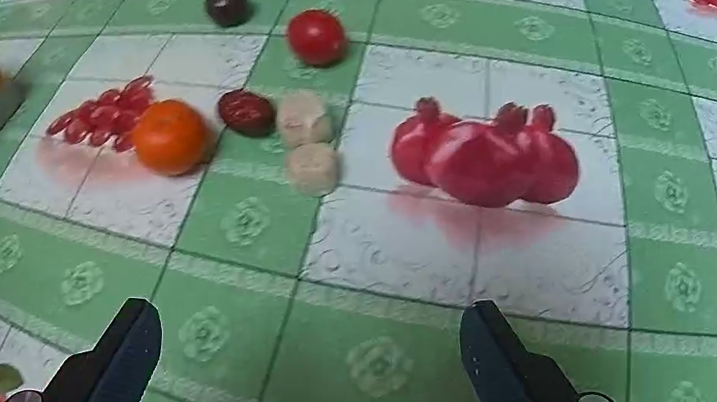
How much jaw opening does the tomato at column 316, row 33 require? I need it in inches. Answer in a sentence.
The tomato at column 316, row 33 has a width of 1.1 inches.
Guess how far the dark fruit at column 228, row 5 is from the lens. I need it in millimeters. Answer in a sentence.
The dark fruit at column 228, row 5 appears at a camera distance of 278 millimeters.
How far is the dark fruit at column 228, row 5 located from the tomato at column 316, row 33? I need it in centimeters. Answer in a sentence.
Going straight from the dark fruit at column 228, row 5 to the tomato at column 316, row 33 covers 7.2 centimeters.
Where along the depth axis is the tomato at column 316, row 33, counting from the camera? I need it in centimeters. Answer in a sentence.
Looking through the camera, the tomato at column 316, row 33 is about 23.8 centimeters away.
